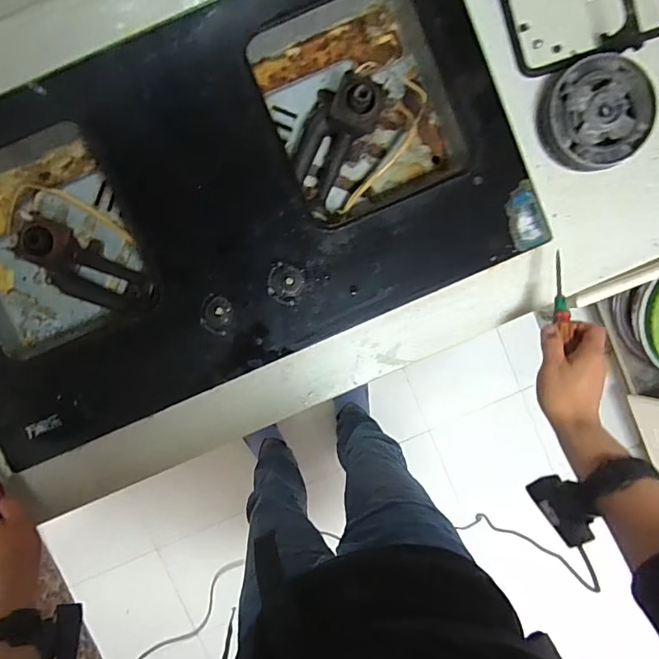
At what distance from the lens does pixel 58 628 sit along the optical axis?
1.475ft

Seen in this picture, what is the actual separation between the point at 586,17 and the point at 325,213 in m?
0.388

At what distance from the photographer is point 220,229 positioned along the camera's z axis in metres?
0.577

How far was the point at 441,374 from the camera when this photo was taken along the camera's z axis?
4.599ft

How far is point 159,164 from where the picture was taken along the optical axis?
55.4cm

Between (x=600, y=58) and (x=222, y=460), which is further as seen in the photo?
(x=222, y=460)

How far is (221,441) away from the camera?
59.1 centimetres

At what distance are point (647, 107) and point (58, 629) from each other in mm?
895

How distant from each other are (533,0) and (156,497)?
135.3cm

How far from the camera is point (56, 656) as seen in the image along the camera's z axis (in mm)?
439

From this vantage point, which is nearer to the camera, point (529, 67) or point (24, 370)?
point (24, 370)

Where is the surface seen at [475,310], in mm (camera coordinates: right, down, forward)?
(184, -21, 630)

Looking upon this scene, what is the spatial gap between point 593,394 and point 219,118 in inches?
20.56

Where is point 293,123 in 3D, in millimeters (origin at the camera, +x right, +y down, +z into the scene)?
(-52, -271, 649)

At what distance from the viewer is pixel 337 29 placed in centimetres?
66.3

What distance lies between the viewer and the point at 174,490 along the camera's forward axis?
130.6 centimetres

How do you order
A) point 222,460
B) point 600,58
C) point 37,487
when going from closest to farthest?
point 37,487
point 600,58
point 222,460

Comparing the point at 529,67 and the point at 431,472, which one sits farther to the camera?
the point at 431,472

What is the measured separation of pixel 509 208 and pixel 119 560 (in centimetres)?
137.5

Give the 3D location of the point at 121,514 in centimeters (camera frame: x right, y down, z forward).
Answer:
(-61.8, 55.0, 128.8)

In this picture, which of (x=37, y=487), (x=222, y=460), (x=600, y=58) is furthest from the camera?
(x=222, y=460)

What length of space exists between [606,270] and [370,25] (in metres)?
0.449

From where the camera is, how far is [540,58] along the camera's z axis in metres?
0.635
